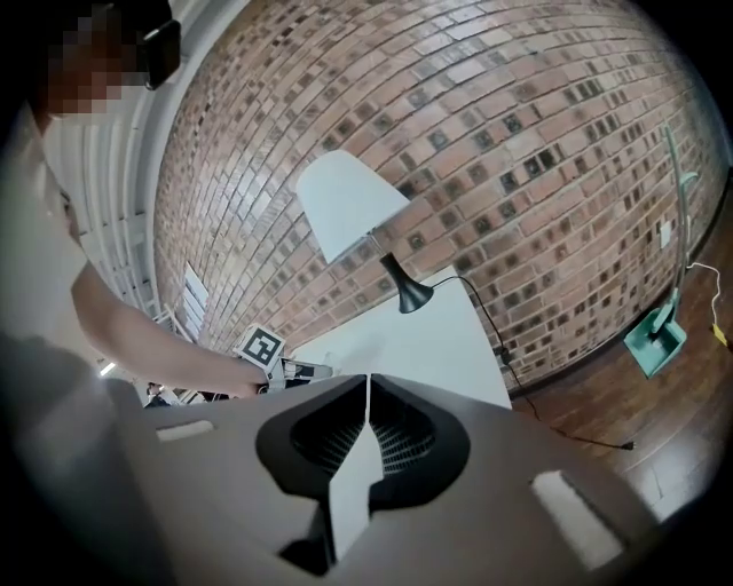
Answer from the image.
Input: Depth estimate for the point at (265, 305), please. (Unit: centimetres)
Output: 75.3
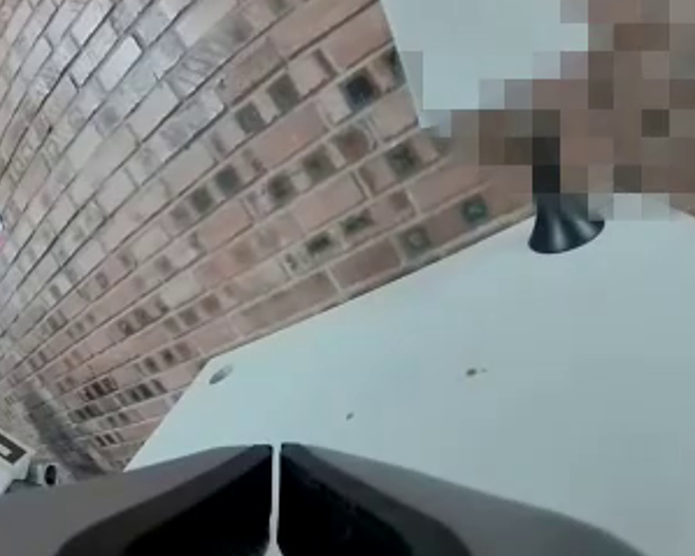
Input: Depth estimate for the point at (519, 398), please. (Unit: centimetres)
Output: 26.2
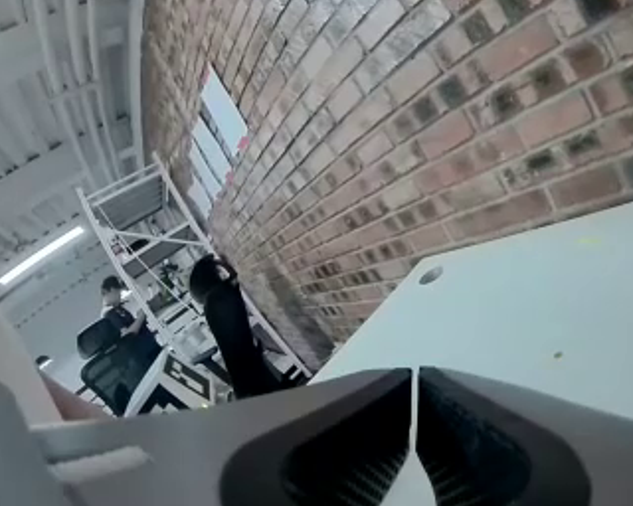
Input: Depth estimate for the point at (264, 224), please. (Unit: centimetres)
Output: 134.8
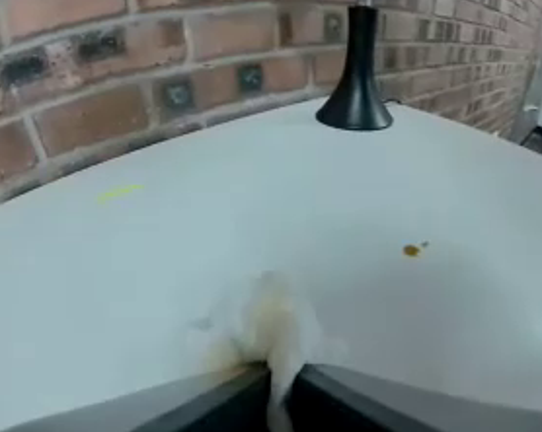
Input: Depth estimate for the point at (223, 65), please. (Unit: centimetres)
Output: 32.7
